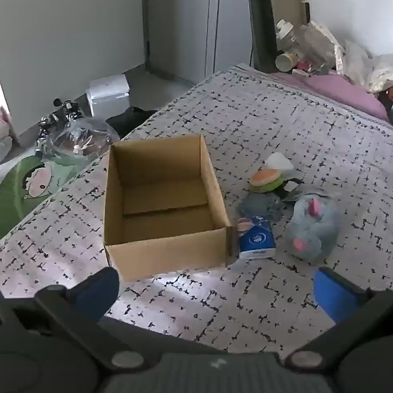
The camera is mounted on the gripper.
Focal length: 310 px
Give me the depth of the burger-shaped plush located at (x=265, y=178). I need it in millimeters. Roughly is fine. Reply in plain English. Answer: As far as I can tell, the burger-shaped plush located at (x=265, y=178) is 504 mm from the camera.
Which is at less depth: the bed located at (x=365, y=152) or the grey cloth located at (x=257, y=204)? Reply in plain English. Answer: Comparing the bed located at (x=365, y=152) and the grey cloth located at (x=257, y=204), the smaller distance from the camera belongs to the grey cloth.
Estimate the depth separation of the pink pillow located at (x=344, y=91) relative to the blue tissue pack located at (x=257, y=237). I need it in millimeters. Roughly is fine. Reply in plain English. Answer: Along the depth axis, the pink pillow located at (x=344, y=91) lies beyond the blue tissue pack located at (x=257, y=237) by 344 mm.
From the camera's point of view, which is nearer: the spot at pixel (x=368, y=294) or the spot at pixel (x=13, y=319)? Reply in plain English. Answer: Of the spot at pixel (x=368, y=294) and the spot at pixel (x=13, y=319), the camera is closer to the spot at pixel (x=13, y=319).
